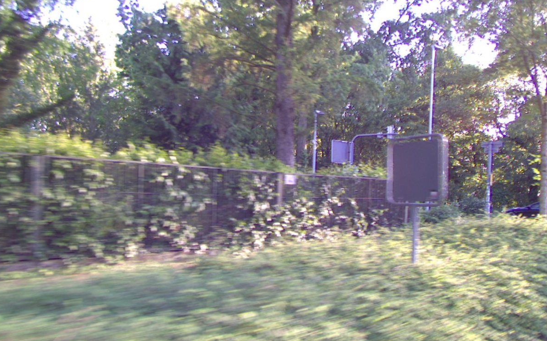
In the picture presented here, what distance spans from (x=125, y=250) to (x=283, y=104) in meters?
6.51

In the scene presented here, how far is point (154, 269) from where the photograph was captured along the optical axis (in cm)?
751

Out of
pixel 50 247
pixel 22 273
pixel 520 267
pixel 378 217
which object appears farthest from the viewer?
pixel 378 217

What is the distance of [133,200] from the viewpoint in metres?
7.73

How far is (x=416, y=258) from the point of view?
5.37 metres

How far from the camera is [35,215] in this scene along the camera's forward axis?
6523mm

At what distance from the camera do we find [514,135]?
44648mm

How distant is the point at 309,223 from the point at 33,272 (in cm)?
606

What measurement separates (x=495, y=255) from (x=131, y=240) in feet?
17.8

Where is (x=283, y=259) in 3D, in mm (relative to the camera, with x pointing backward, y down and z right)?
(-5284, 997, 107)

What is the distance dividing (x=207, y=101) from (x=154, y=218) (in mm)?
4784

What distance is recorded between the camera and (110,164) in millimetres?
7648

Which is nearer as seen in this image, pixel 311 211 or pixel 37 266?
pixel 37 266

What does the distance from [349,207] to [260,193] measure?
3.06m

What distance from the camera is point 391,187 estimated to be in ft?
16.8

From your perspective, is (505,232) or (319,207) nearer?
(505,232)

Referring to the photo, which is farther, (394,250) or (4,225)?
(4,225)

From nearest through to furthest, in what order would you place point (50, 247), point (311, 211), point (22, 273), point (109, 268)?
point (22, 273)
point (50, 247)
point (109, 268)
point (311, 211)

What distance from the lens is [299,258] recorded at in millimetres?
5332

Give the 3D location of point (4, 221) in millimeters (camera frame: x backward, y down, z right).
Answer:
(-6286, 710, -3868)

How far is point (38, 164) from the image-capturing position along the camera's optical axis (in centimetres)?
660

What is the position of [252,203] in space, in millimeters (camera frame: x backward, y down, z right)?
(-9479, 670, -445)

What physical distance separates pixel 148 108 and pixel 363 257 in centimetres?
1567
